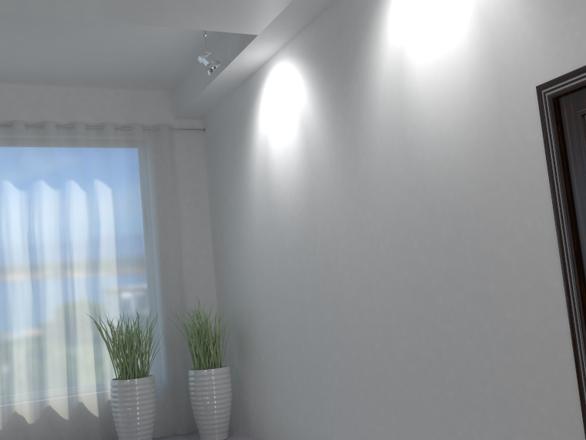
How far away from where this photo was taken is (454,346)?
3.67 metres

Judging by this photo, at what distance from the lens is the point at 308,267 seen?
17.0ft

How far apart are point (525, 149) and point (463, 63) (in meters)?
0.63

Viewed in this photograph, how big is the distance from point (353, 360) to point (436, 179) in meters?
1.49

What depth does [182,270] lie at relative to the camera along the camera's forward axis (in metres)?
6.93

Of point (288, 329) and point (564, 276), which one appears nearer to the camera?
point (564, 276)

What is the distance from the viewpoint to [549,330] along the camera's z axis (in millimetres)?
3082

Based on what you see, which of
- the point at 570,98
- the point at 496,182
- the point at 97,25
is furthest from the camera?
the point at 97,25

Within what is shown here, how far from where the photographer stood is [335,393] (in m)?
4.87

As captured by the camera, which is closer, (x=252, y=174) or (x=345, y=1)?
(x=345, y=1)

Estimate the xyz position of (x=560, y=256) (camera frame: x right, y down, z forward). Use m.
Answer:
(1.16, 0.16, 3.00)

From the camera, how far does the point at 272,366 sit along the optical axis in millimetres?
5849

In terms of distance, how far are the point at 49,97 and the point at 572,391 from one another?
18.0 ft

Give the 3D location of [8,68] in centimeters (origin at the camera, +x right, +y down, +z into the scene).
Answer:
(-257, -136, 610)

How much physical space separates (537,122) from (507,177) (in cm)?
30

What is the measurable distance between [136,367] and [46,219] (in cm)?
167

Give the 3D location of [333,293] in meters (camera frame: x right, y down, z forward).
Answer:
(0.28, 0.52, 4.85)

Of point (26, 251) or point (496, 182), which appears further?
point (26, 251)

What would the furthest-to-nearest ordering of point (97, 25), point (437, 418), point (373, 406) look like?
point (97, 25) → point (373, 406) → point (437, 418)

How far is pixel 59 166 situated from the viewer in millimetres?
6500

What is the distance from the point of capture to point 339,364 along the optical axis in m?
4.79

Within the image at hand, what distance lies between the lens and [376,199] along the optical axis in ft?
14.1

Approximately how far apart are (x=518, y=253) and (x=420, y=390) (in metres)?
1.14
